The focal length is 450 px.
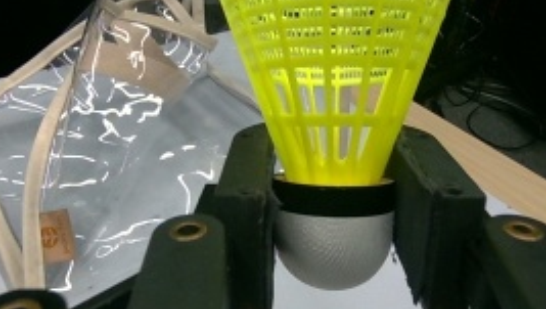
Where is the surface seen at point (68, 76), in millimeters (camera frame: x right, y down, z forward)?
(-140, -54, 309)

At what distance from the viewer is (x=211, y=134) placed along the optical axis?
1.357 ft

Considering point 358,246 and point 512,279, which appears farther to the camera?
point 358,246

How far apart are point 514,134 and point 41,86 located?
167.1 centimetres

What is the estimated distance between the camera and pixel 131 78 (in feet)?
1.059

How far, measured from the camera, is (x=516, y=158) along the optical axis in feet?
4.959

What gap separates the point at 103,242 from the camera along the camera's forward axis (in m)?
0.303

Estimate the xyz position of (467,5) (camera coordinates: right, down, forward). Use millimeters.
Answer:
(791, -607, 1742)

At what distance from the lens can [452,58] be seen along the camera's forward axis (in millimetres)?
1806

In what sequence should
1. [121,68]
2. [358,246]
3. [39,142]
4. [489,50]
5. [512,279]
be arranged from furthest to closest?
[489,50]
[121,68]
[39,142]
[358,246]
[512,279]

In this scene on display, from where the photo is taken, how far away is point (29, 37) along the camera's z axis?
3.906 feet

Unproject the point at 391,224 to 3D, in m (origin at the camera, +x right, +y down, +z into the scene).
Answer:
(0.024, 0.014, 0.091)

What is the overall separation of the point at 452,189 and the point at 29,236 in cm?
26.3

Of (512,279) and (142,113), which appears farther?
(142,113)

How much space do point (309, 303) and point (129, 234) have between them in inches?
5.14

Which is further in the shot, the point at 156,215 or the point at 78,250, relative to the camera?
the point at 156,215

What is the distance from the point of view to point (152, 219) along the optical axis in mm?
324

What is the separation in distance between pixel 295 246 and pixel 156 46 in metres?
0.279

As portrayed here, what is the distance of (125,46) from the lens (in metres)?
0.322

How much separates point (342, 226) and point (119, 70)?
0.273 metres

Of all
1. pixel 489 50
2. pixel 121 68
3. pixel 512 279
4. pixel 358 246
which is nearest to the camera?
pixel 512 279

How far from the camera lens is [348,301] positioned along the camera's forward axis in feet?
0.942

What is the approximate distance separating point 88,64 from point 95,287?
148 millimetres
